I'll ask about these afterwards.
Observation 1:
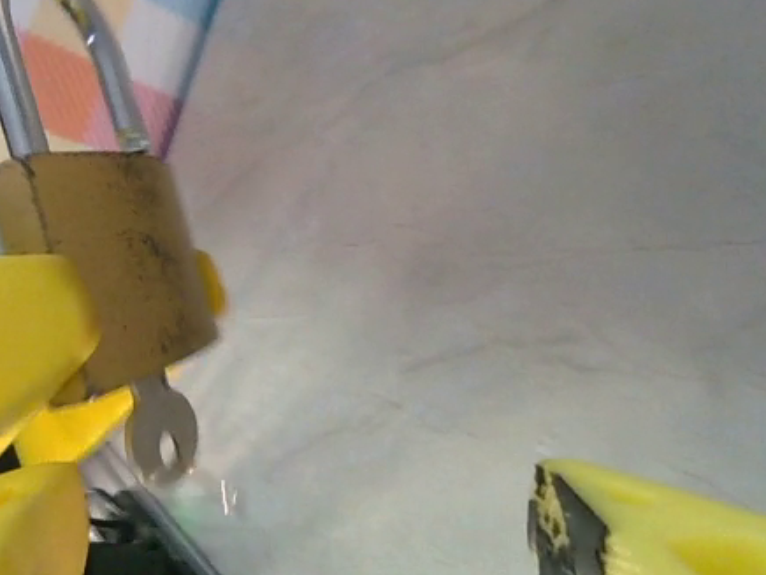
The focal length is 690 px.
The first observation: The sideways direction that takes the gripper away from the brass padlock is right.
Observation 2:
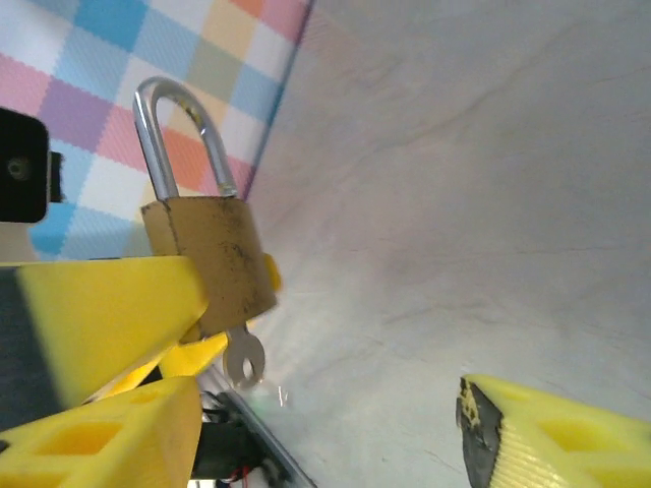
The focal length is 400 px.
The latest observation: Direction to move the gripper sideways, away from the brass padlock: right.
